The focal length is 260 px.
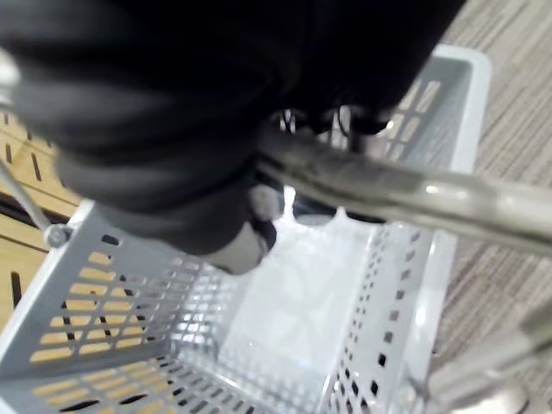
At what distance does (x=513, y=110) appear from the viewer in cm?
52.8

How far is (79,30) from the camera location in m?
0.036

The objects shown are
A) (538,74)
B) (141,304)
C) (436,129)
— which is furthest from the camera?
(538,74)

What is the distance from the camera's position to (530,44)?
22.05 inches

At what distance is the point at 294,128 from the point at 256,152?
32mm

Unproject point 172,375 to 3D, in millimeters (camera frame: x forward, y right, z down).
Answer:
(299, -110, 182)

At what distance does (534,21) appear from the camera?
1.881 ft

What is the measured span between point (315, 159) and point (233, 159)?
2.2 cm

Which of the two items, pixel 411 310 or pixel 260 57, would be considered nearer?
pixel 260 57

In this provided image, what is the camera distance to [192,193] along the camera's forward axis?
6.1cm

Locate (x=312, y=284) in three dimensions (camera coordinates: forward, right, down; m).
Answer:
(0.332, 0.056, 0.086)

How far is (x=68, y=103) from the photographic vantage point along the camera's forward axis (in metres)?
0.043

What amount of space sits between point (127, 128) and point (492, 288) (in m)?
0.603

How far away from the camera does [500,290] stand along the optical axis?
0.450 metres

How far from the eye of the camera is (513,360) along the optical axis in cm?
7.7

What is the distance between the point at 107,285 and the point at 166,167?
0.788 ft

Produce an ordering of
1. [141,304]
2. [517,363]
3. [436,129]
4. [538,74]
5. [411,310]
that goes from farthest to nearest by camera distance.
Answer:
1. [538,74]
2. [141,304]
3. [436,129]
4. [411,310]
5. [517,363]

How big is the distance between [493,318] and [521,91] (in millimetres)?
470

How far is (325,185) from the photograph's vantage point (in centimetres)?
6.8

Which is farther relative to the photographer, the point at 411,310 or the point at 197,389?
the point at 197,389

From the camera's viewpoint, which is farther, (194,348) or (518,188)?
(194,348)

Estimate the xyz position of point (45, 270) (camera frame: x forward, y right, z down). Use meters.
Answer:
(0.205, -0.177, 0.042)

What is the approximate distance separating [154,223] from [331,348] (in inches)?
11.95
